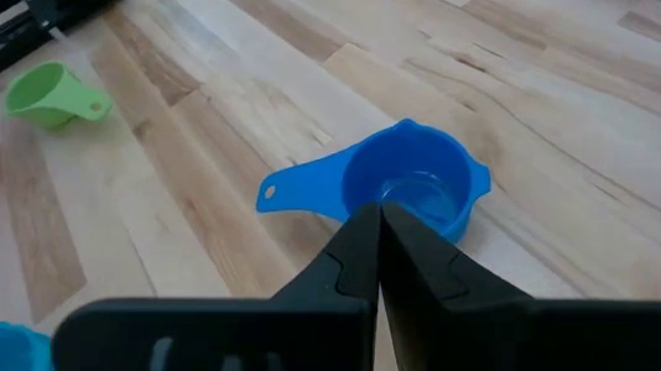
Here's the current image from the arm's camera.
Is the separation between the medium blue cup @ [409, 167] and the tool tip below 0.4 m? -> Yes.
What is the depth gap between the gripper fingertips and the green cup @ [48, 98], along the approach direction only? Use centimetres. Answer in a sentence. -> The green cup @ [48, 98] lies ahead of the gripper tips, along the gripper axis, by 28.9 cm.
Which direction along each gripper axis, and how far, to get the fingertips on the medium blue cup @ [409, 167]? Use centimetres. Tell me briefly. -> Shift 3.4 cm right, 5.0 cm down and 15.5 cm forward.
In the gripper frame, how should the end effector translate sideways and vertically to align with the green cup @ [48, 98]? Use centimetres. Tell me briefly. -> Move 30.4 cm left and 3.3 cm down.
